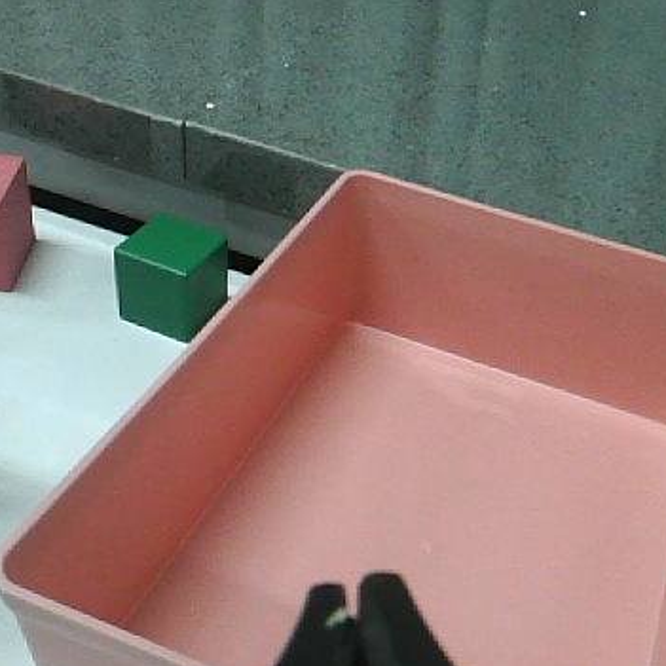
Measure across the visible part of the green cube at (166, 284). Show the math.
Physical size: about 6.7 cm
Endpoints: (151, 327), (189, 222)
Apparent size = sqrt((189 - 151)^2 + (327 - 222)^2) = 112 px
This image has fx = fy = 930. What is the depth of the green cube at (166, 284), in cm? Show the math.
Distance from the camera = focal length * physical size / apparent size = 930 * 6.7 / 112 = 55.6 cm
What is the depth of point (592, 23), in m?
0.76
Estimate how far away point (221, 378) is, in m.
0.42
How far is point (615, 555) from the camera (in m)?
0.46
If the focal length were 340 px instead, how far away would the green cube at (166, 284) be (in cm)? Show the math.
Distance from the camera = focal length * physical size / apparent size = 340 * 6.7 / 112 = 20.3 cm
